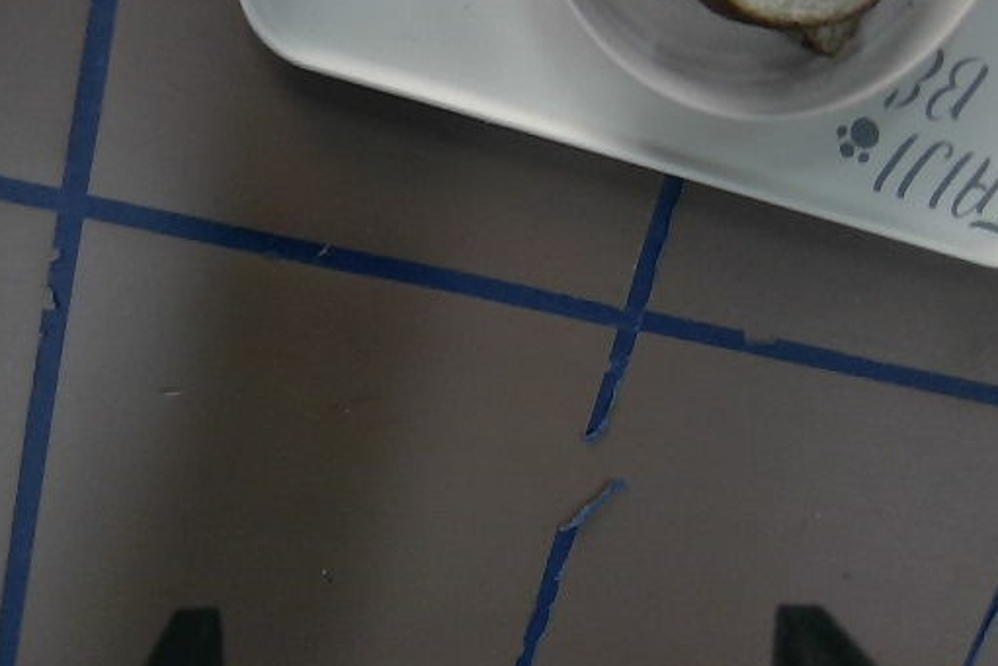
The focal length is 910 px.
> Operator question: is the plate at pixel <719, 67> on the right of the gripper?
yes
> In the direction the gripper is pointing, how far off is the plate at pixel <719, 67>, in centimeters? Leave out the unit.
23.5
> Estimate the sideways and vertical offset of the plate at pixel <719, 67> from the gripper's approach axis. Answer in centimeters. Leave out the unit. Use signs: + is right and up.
(11.1, 13.2)
